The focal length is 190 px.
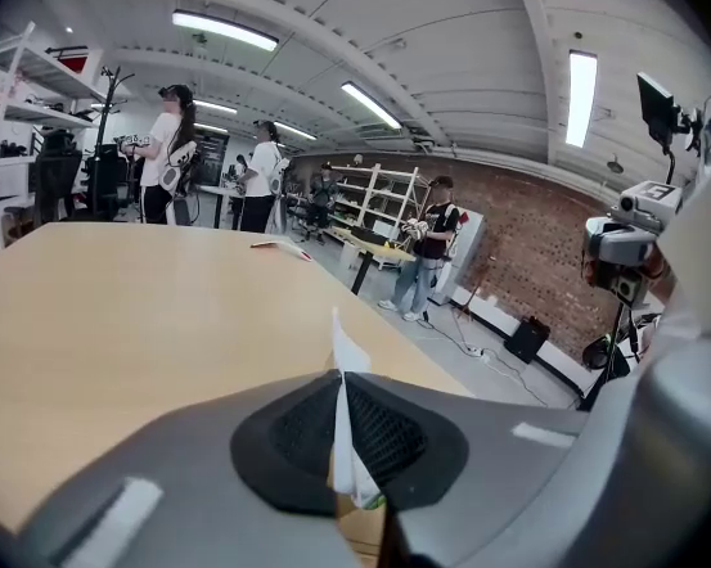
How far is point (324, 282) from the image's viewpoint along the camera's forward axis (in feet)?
1.73

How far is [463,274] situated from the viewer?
9.584ft

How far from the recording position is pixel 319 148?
16.188ft

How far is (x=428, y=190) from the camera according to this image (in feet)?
11.40

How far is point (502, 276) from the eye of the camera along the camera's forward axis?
8.953ft

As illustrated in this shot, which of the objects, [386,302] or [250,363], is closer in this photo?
[250,363]

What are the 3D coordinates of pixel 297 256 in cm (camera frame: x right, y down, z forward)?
(-19.6, -9.4, 63.2)

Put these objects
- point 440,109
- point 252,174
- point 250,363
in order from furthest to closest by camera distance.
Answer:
1. point 440,109
2. point 252,174
3. point 250,363

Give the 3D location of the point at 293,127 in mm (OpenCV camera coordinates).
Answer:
(-1512, -4013, 3958)

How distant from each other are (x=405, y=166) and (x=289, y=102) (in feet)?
9.45

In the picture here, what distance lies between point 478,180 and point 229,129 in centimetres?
640.7

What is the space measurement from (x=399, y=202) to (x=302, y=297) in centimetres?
419.7

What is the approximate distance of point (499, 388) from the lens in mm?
1564

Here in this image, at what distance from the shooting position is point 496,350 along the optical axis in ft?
7.44

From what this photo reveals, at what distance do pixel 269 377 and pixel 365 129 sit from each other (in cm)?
495.8

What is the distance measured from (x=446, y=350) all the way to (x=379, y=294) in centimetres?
114.4

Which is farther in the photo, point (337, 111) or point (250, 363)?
point (337, 111)

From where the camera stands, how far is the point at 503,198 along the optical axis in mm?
2620

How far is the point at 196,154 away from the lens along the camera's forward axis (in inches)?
38.40

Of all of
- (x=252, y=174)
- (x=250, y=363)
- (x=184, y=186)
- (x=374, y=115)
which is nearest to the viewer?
(x=250, y=363)

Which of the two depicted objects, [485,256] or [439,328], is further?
[485,256]

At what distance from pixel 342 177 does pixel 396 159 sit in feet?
4.91

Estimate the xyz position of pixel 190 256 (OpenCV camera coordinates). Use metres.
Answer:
(-0.423, -0.070, 0.397)
